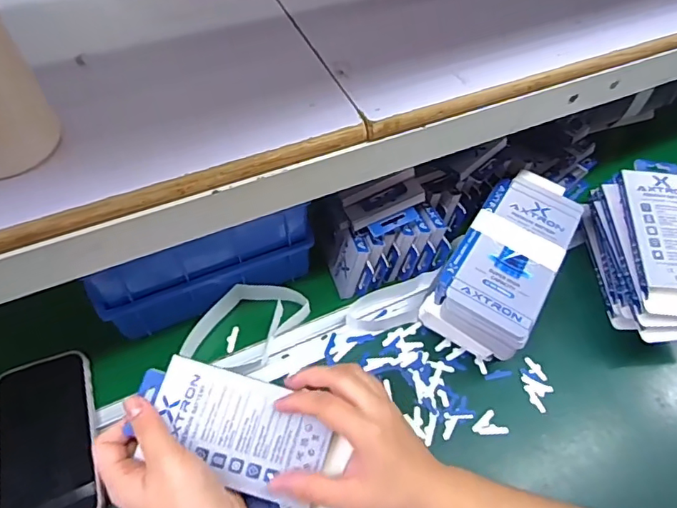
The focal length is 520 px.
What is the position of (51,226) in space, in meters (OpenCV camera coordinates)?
(-0.159, -0.016, 0.310)

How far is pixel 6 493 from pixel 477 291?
0.404 metres

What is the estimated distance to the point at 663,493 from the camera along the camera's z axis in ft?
1.410

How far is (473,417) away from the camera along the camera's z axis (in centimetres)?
47.2

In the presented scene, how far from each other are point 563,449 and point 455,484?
5.12 inches

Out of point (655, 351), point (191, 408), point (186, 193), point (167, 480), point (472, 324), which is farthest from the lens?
point (655, 351)

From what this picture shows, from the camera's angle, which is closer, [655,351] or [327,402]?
[327,402]

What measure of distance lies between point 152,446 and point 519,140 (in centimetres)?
48.8

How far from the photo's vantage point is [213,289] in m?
0.510

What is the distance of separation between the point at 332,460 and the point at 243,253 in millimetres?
196

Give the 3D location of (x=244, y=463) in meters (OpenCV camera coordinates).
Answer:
(-0.067, 0.155, 0.406)

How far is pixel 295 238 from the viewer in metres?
0.503

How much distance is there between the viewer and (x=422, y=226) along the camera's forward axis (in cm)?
50.1

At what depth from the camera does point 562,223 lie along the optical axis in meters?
0.502

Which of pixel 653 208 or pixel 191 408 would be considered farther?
pixel 653 208

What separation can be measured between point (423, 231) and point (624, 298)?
21.0 cm

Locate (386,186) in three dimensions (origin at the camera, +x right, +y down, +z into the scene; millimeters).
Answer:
(47, -64, 481)

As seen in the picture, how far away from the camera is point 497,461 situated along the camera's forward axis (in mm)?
452

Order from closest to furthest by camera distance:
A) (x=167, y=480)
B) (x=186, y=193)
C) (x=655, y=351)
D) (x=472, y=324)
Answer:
1. (x=186, y=193)
2. (x=167, y=480)
3. (x=472, y=324)
4. (x=655, y=351)

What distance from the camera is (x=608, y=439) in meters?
0.457

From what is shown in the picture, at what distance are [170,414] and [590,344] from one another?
0.389 m

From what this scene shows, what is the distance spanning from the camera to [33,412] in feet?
1.526

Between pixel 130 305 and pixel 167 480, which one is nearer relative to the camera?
pixel 167 480
